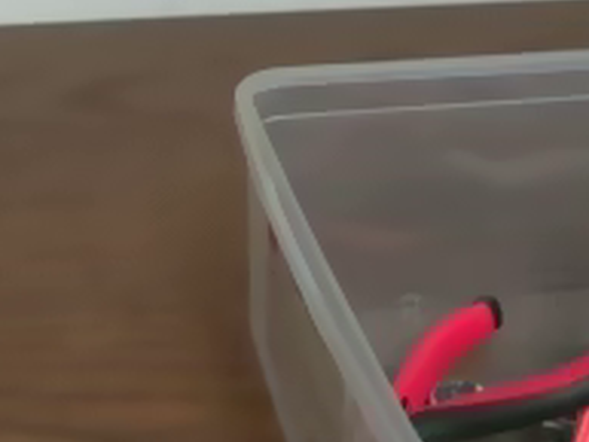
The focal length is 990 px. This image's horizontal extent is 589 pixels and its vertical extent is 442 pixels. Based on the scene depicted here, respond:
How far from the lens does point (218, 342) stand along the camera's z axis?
36.9 centimetres

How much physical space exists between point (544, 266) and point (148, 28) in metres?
0.300

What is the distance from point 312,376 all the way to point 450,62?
13.9 centimetres

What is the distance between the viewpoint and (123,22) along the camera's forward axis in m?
0.605

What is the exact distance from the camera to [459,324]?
0.372 m

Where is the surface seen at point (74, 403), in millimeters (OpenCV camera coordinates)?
(-77, 63, 336)

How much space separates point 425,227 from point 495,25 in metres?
0.294

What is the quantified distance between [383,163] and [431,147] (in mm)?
18

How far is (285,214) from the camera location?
0.869 ft

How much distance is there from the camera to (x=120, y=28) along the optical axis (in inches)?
23.63

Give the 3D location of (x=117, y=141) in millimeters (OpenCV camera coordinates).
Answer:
(-89, -40, 487)

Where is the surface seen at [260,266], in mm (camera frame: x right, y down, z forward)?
(-12, 14, 314)

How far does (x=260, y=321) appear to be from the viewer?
0.338 m

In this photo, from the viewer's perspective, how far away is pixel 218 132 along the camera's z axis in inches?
19.73

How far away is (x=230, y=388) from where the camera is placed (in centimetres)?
35.0

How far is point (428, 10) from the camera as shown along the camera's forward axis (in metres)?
0.655
